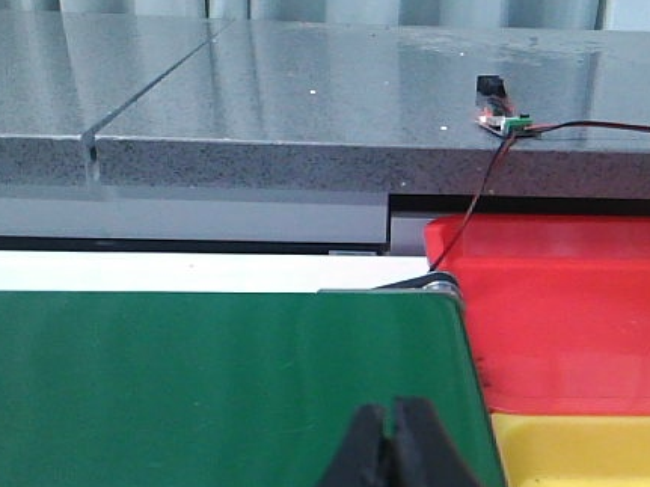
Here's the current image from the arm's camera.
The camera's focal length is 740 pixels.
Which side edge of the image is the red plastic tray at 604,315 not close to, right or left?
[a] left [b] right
[a] left
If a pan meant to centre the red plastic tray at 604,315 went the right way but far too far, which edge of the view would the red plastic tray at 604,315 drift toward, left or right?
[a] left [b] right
[a] left
